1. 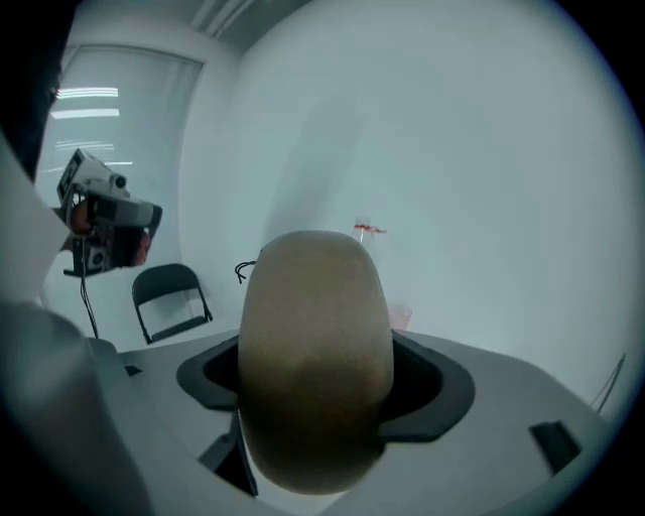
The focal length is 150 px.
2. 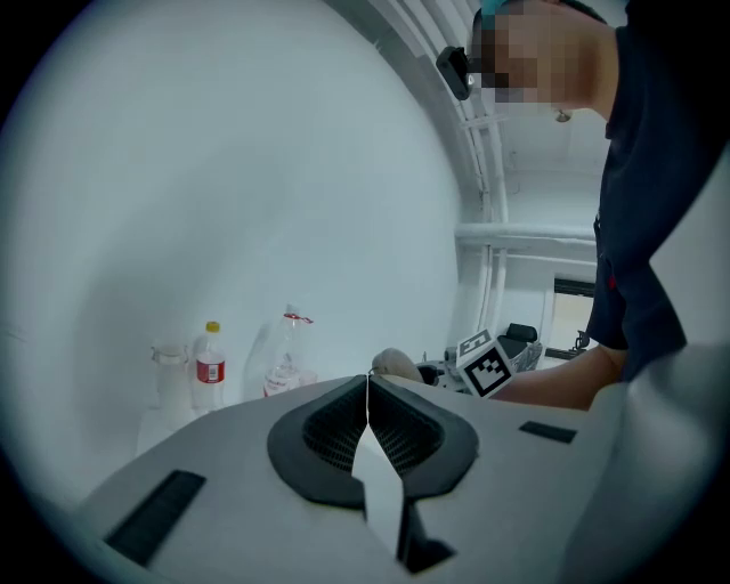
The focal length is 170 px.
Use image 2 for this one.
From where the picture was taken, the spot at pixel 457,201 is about 172.3 centimeters away.
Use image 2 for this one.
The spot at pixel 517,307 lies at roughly 159.6 centimeters from the camera.
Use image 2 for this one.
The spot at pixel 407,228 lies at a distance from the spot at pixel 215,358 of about 100.8 centimeters.
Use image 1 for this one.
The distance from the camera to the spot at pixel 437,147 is 28.2 centimeters.
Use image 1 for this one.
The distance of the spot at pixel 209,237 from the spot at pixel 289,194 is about 51.4 centimeters.
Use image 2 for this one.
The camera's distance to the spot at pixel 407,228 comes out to 95.0 centimeters.
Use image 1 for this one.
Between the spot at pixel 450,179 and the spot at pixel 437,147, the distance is 9.1 centimeters.
